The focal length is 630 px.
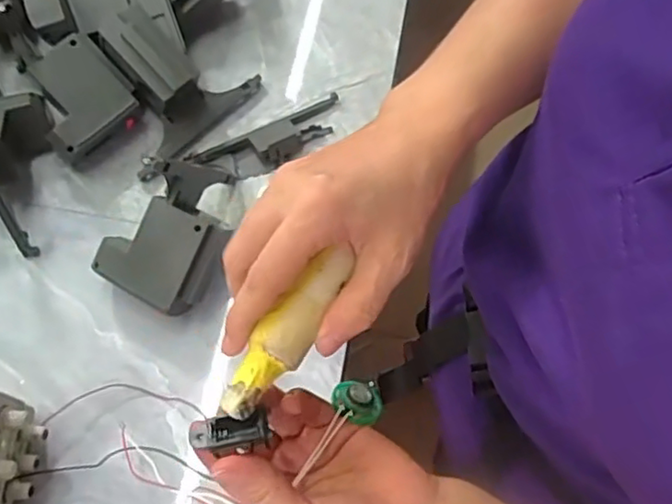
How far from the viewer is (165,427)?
0.460 metres

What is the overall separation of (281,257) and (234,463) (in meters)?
0.093

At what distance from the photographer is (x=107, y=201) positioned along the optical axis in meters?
0.529

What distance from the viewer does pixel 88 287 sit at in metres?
0.497

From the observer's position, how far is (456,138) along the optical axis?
0.946ft

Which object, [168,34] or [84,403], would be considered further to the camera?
[168,34]

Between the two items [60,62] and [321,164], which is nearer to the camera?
[321,164]

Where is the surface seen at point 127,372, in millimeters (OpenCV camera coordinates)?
(-157, 91, 477)

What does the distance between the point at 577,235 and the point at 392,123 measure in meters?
0.096

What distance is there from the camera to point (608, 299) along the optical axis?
0.230m

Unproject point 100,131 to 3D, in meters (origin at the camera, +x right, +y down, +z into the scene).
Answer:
(-0.191, -0.098, 0.513)

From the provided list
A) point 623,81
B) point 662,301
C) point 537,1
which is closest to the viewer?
point 662,301

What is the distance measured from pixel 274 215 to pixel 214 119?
0.308 m

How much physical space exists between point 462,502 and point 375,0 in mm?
480

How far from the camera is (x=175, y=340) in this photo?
48.6 centimetres

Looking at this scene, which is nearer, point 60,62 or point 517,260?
point 517,260

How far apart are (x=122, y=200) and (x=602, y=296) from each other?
40.9cm

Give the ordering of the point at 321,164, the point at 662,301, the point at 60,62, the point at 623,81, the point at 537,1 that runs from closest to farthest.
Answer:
the point at 662,301 → the point at 623,81 → the point at 321,164 → the point at 537,1 → the point at 60,62

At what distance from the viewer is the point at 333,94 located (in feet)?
1.868

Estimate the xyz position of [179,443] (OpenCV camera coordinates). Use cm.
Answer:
(-11.2, 13.8, 45.3)

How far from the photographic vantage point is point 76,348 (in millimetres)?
483

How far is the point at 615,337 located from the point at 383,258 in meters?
0.098

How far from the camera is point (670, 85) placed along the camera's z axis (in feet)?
0.692
